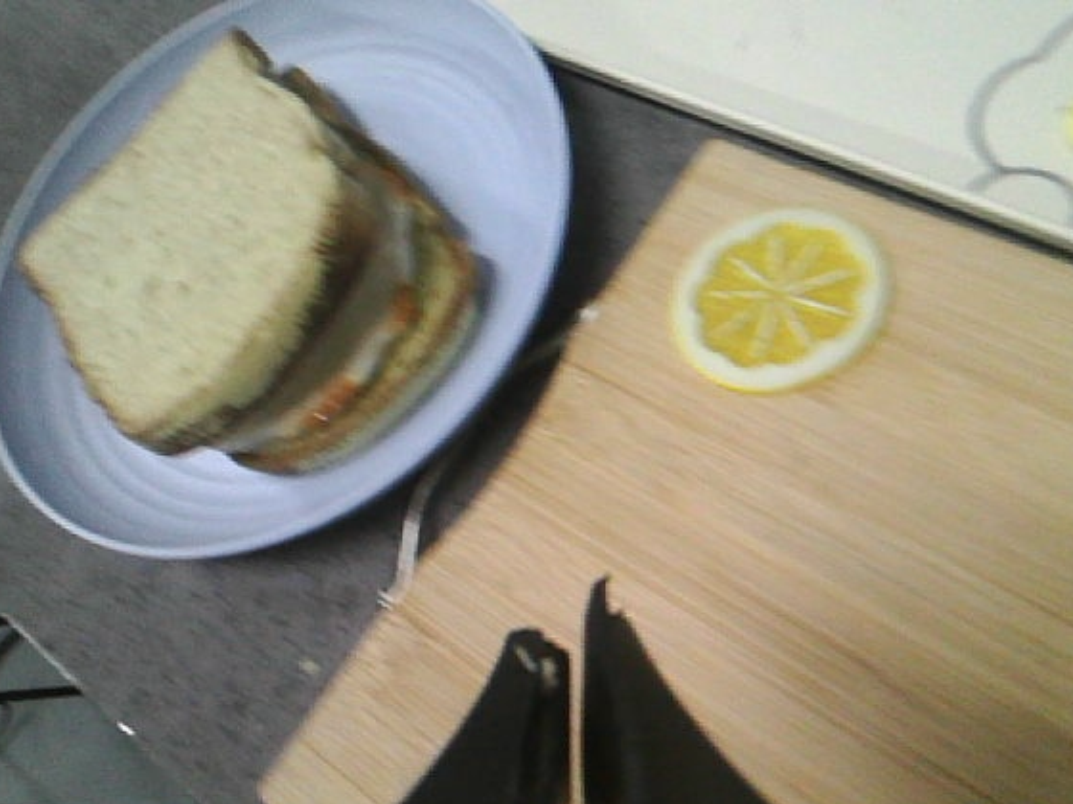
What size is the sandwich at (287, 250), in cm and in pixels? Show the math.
Actual size ≈ 12.2 cm
Edges: (119, 427), (385, 149)
Size in the image = sqrt((385 - 119)^2 + (427 - 149)^2) = 385 px
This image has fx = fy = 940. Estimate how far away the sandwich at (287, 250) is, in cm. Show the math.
Depth = focal length * actual size / size in the image = 940 * 12.2 / 385 = 29.8 cm
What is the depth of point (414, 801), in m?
0.077
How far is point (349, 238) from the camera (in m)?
0.277
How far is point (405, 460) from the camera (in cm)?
29.4
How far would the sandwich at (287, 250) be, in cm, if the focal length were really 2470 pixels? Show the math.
Depth = focal length * actual size / size in the image = 2470 * 12.2 / 385 = 78.3 cm
